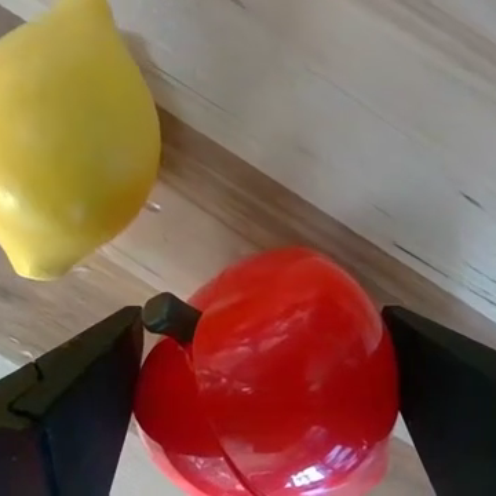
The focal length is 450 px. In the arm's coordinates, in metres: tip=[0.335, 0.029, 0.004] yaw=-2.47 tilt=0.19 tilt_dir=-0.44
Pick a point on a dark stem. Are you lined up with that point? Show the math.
Dark stem: at (172, 318)
Spot straight below the gripper: (272, 329)
Error right in the image ~ -0.020 m
Error up in the image ~ 0.011 m
Image right, in the arm's axes = (cos(yaw), sin(yaw)) = (cos(-2.47), sin(-2.47)) = (-0.783, -0.622)
Image up, in the arm's axes = (-sin(yaw), cos(yaw)) = (0.622, -0.783)
Move = error right * image right + error up * image up = -0.020 * (-0.783, -0.622) + 0.011 * (0.622, -0.783) = (0.023, 0.004) m
Goal = tip + move = (0.335, 0.029) + (0.023, 0.004) = (0.358, 0.033) m
Distance to move = sqrt(0.023**2 + 0.004**2) = 0.023 m
Lined up (within 0.02 m)? 0.023 >= 0.02, so no
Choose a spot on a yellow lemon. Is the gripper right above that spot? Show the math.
Yellow lemon: at (55, 138)
Spot straight below the gripper: (272, 329)
Error right in the image ~ -0.041 m
Error up in the image ~ 0.045 m
Image right, in the arm's axes = (cos(yaw), sin(yaw)) = (cos(-2.47), sin(-2.47)) = (-0.783, -0.622)
Image up, in the arm's axes = (-sin(yaw), cos(yaw)) = (0.622, -0.783)
Move = error right * image right + error up * image up = -0.041 * (-0.783, -0.622) + 0.045 * (0.622, -0.783) = (0.060, -0.010) m
Goal = tip + move = (0.335, 0.029) + (0.060, -0.010) = (0.395, 0.019) m
Distance to move = sqrt(0.060**2 + (-0.010)**2) = 0.061 m
Lined up (within 0.02 m)? 0.061 >= 0.02, so no
